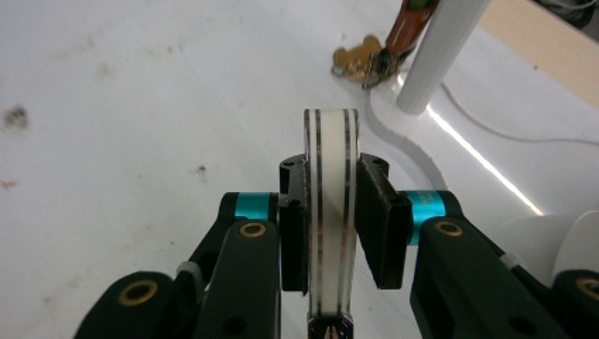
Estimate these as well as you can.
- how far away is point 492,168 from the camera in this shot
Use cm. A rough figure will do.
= 19
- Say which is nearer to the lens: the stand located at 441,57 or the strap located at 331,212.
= strap
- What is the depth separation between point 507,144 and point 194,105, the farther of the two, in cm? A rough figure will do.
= 3
